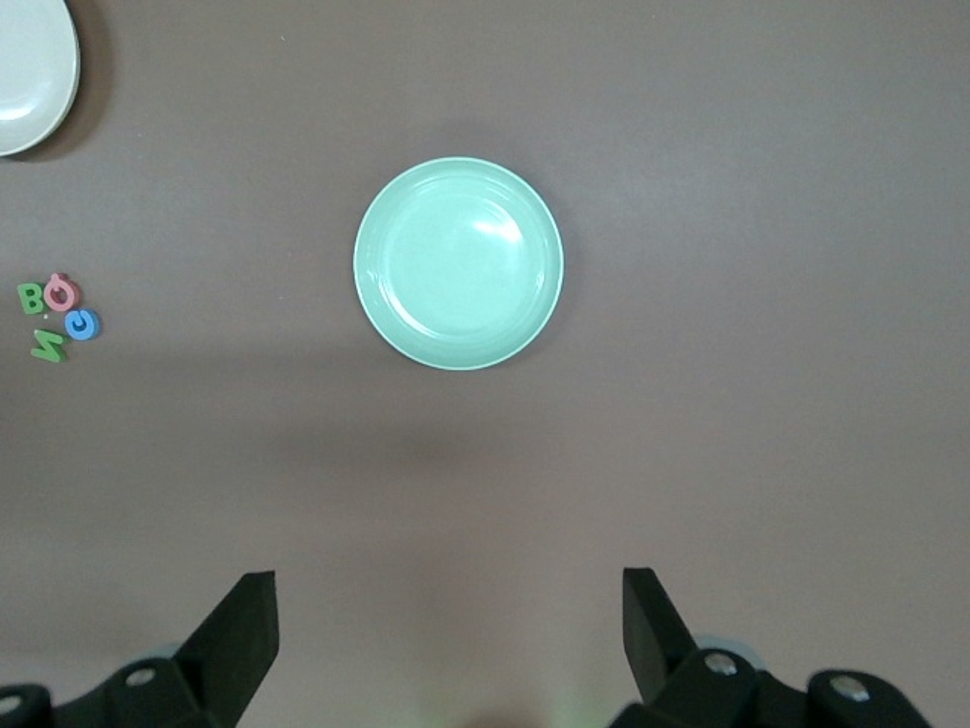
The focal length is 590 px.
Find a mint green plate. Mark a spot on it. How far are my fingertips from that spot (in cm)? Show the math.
Where the fingertips would meet: at (449, 580), depth ≈ 16.4 cm
Mint green plate: at (456, 263), depth ≈ 57.2 cm
Ahead = object depth − fingertip depth = 57.2 − 16.4 = 40.8 cm
Right of the fingertips ≈ -2.0 cm
Down from the fingertips ≈ -16.0 cm
Total distance = √(ahead² + right² + down²) = √(40.8² + (-2.0)² + (-16.0)²) = 43.9 cm
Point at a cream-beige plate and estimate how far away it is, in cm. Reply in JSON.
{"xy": [32, 78], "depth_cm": 55.9}
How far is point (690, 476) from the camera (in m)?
0.599
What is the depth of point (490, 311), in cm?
57.8
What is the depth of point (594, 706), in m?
0.655
